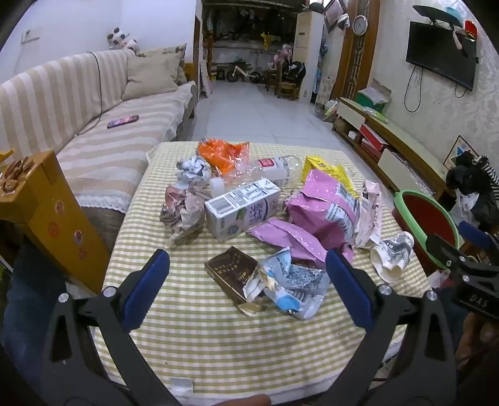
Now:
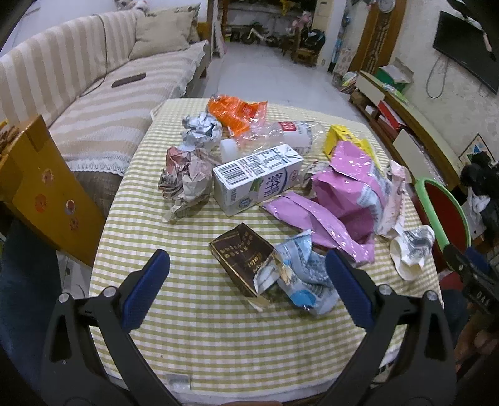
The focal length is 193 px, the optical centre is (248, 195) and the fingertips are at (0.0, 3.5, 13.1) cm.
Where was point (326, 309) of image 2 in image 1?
[311, 313]
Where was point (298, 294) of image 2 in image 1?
[283, 299]
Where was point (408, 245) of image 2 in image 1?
[387, 252]
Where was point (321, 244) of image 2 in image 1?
[300, 257]
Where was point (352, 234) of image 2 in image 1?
[327, 247]
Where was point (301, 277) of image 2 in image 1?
[284, 285]
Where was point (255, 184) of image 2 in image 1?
[240, 213]
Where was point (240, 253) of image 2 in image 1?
[231, 270]
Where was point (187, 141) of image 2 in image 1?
[181, 181]
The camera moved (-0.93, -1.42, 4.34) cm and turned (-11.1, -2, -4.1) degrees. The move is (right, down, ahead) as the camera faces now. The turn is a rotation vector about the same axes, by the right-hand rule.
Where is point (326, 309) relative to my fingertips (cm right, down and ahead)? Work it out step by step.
Same point in image 1: (311, 313)
Lens distortion: large, but it has little effect on this depth
Corrected for the turn = (311, 313) rotated by (11.1, 2, 4.1) degrees = (306, 271)
Shift in y = 271 - 309 = -38 px
Pixels from centre = 271 - 195 = 76 px
Depth = (focal length · move down - pixels from centre · move ahead) / shift = (193 · (-1.42) - 76 · 4.34) / (-38) = (-274.06 - 329.84) / (-38) = -603.9 / (-38) = 15.9 cm
Right of the camera ≈ 7.9 cm
Down from the camera ≈ 11.5 cm
Offset = (right, down, depth) - fingertips = (7.9, 11.5, 15.9) - (0.0, 3.5, 13.1) = (7.9, 8.0, 2.8) cm
Would the fingertips close on that exact spot? no
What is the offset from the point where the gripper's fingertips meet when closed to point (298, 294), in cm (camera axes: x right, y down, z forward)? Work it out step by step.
Same point in image 1: (283, 299)
Lens distortion: large, but it has little effect on this depth
Corrected for the turn = (283, 299) rotated by (11.1, 2, 4.1) degrees = (281, 258)
Shift in y = 258 - 294 = -36 px
Pixels from centre = 258 - 195 = 63 px
Depth = (focal length · move down - pixels from centre · move ahead) / shift = (193 · (-1.42) - 63 · 4.34) / (-36) = (-274.06 - 273.42) / (-36) = -547.48 / (-36) = 15.2 cm
Right of the camera ≈ 4.5 cm
Down from the camera ≈ 8.8 cm
Offset = (right, down, depth) - fingertips = (4.5, 8.8, 15.2) - (0.0, 3.5, 13.1) = (4.5, 5.3, 2.1) cm
Would the fingertips close on that exact spot? no
